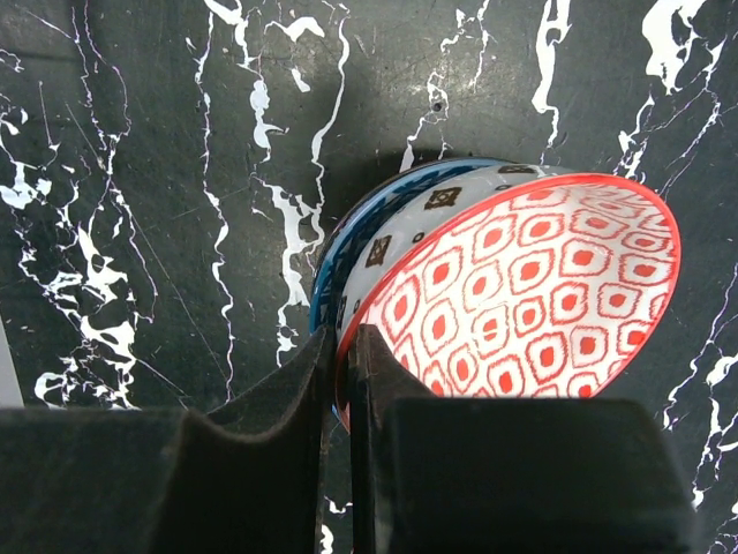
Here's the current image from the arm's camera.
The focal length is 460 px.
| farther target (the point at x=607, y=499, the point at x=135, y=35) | point at x=135, y=35 |
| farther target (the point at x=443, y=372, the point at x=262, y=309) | point at x=262, y=309 |
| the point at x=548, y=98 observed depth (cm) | 20.6 |
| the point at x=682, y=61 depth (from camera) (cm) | 20.2 |
